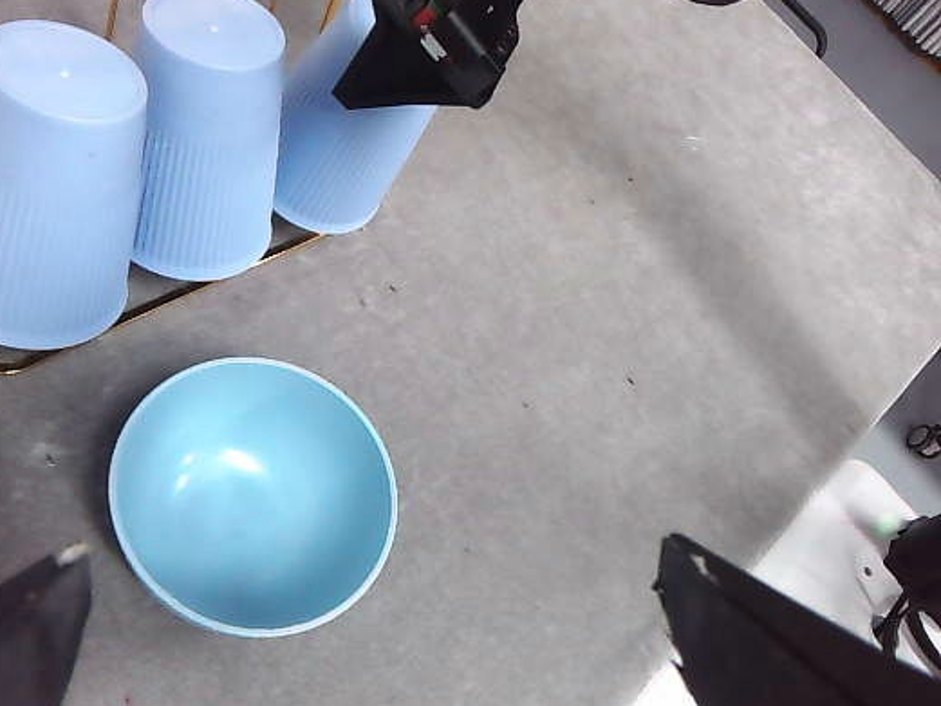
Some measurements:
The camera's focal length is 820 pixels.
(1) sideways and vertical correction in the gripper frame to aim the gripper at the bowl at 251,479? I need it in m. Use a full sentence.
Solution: Aligning the claw with the bowl at 251,479 in gripper coordinates takes 0.059m to the left and 0.113m down.
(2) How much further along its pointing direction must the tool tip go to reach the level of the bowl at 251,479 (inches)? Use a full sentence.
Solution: Only counting the approach direction, the bowl at 251,479 is forward of the fingertip plane by 9.3in.
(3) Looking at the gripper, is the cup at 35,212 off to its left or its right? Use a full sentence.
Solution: The side of the gripper that the cup at 35,212 is on is the left.
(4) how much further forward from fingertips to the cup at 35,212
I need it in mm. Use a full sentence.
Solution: The axial distance from the jaws to the cup at 35,212 is 190mm.
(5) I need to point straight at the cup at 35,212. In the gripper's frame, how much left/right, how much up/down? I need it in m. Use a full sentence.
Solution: To center the cup at 35,212 on the tool axis, the gripper moves 0.123m to the left and 0.020m up.
